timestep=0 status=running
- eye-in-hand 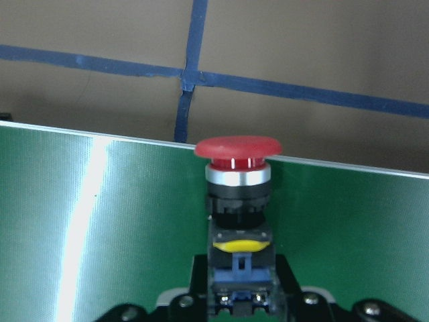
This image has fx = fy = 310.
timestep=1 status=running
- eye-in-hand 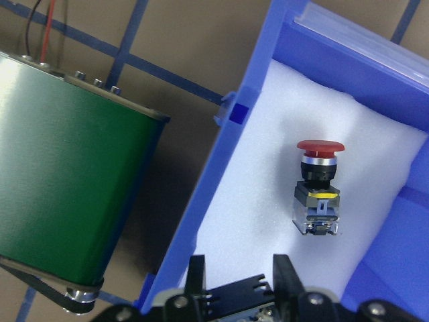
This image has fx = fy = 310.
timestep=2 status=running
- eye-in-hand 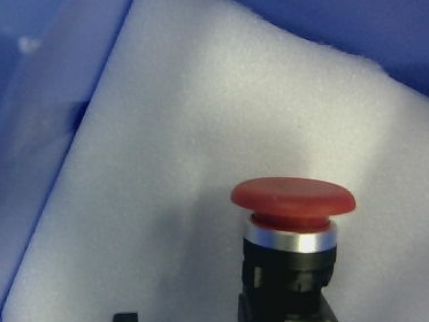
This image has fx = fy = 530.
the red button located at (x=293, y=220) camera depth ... 167mm.
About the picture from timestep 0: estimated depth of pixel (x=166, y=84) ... 226mm.
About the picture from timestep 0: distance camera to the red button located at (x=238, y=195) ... 140mm.
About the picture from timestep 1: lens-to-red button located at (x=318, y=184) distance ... 263mm.
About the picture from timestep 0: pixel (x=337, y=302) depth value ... 176mm.
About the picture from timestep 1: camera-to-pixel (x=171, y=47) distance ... 298mm.
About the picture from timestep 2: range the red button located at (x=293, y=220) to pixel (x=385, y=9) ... 72mm.
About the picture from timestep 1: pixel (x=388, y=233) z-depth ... 293mm.
